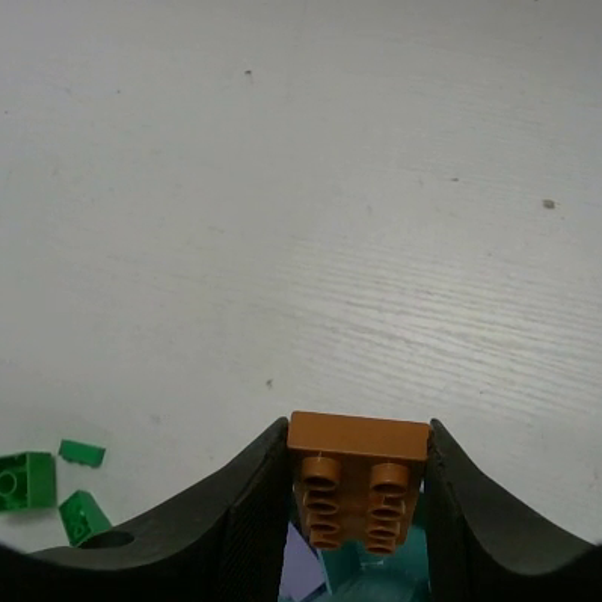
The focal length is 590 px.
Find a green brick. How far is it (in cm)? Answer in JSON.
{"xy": [15, 482], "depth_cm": 32.2}
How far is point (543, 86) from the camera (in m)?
0.348
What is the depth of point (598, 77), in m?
0.345
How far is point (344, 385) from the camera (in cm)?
33.1
